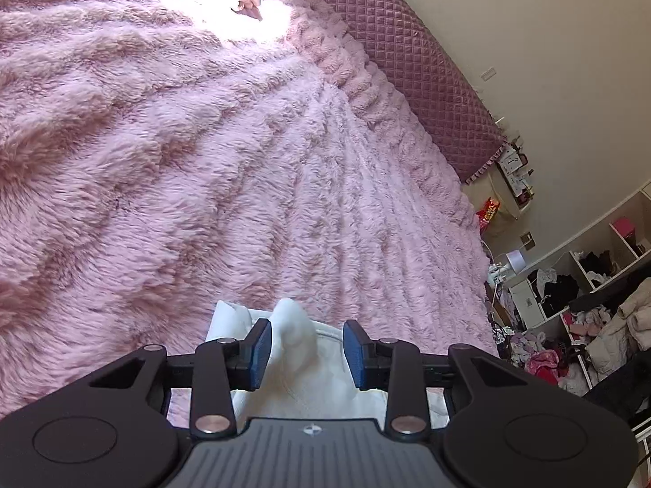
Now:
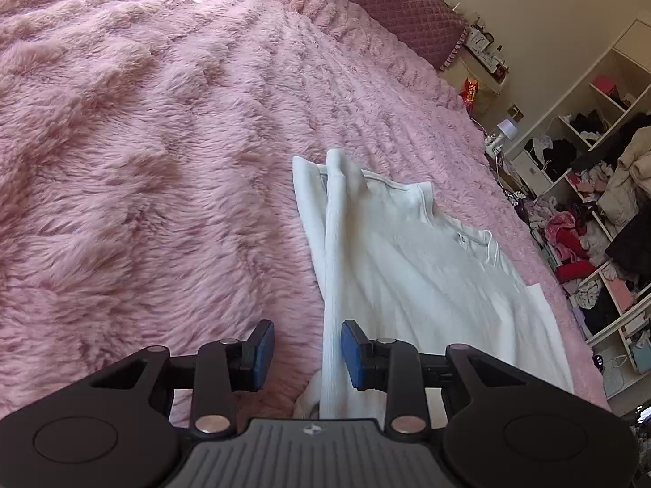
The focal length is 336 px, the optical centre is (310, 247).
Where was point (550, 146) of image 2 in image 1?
[553, 281]
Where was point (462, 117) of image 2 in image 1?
[473, 238]
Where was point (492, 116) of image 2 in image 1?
[504, 241]
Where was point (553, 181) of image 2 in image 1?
[547, 316]
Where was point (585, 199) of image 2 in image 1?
[574, 341]
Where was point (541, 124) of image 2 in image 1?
[551, 257]
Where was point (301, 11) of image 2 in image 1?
[341, 86]
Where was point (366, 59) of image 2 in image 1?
[392, 155]
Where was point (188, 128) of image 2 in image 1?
[92, 233]
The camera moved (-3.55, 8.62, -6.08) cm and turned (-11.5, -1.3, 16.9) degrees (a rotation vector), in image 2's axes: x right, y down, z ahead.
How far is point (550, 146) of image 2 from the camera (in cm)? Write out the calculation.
Match in image 1: (553, 281)
Lens distortion: too large to triangulate
Depth by eye ≈ 214.3 cm
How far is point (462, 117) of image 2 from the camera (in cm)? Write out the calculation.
Match in image 1: (473, 238)
Lens distortion: too large to triangulate
Depth by eye ≈ 132.2 cm
